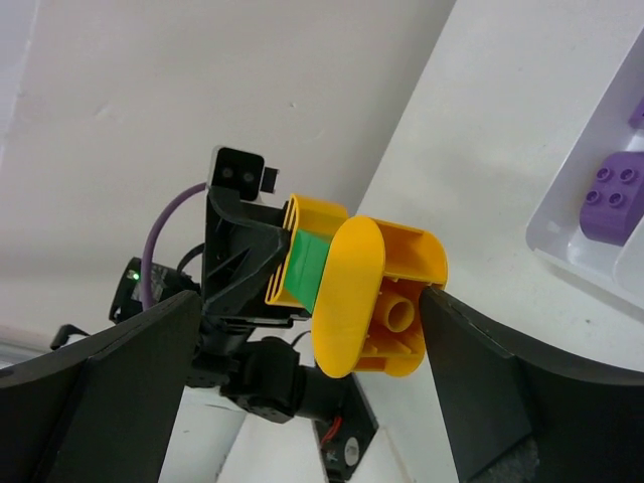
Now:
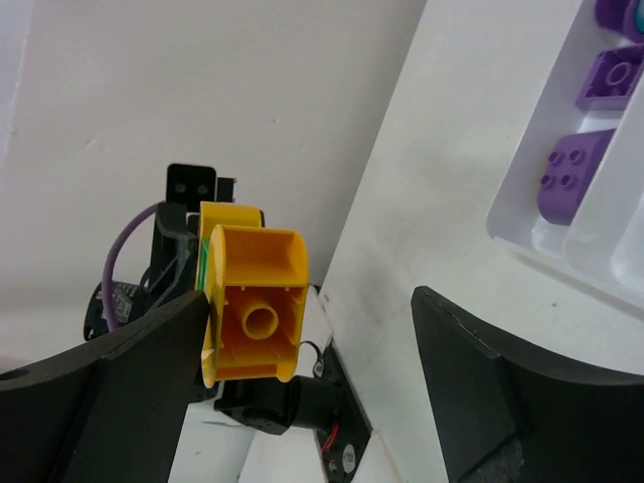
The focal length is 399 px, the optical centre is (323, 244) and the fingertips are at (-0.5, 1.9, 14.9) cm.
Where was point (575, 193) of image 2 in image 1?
[624, 213]
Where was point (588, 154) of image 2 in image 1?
[641, 174]
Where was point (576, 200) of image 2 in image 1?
[625, 220]
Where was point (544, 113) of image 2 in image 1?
[595, 127]
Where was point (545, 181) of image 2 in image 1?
[591, 197]
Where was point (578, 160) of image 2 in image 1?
[629, 180]
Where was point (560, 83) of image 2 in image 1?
[616, 99]
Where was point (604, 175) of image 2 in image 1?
out of view
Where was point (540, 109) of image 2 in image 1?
[592, 123]
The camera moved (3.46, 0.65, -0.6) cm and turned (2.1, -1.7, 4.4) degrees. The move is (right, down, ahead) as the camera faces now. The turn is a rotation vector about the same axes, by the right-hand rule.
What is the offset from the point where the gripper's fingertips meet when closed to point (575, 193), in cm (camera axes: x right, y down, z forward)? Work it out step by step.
In image 1: (624, 213)
Lens distortion: small
Without the rotation = (624, 213) rotated by (-2.1, 1.7, -4.4) degrees = (639, 203)
Parallax in x = 639 − 575 = 64 px
Pixels from centre = 639 − 323 = 316 px
Depth = (focal length × move right − pixels from centre × move ahead) / parallax = (399 × 3.46 − 316 × (-0.6)) / 64 = (1380.54 − (-189.6)) / 64 = 1570.14 / 64 = 24.5 cm
Right of the camera = (x − centre x) × depth / focal length = (575 − 323) × 24.5 / 399 = 15.5 cm
Down from the camera = (y − centre y) × depth / focal length = (193 − 244) × 24.5 / 399 = -3.1 cm
Offset = (right, down, depth) − fingertips = (15.5, -3.1, 24.5) − (-0.5, 1.9, 14.9) = (16.0, -5.0, 9.6) cm
Between the fingers? no
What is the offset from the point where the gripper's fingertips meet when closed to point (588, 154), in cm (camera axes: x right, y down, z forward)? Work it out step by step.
In image 1: (641, 174)
Lens distortion: small
Without the rotation = (641, 174) rotated by (-2.1, 1.7, -4.4) degrees = (653, 162)
Parallax in x = 653 − 588 = 65 px
Pixels from centre = 653 − 323 = 330 px
Depth = (focal length × move right − pixels from centre × move ahead) / parallax = (399 × 3.46 − 330 × (-0.6)) / 65 = (1380.54 − (-198)) / 65 = 1578.54 / 65 = 24.3 cm
Right of the camera ≈ 16.3 cm
Down from the camera ≈ -5.5 cm
Offset = (right, down, depth) − fingertips = (16.3, -5.5, 24.3) − (-0.5, 1.9, 14.9) = (16.8, -7.4, 9.4) cm
Between the fingers? no
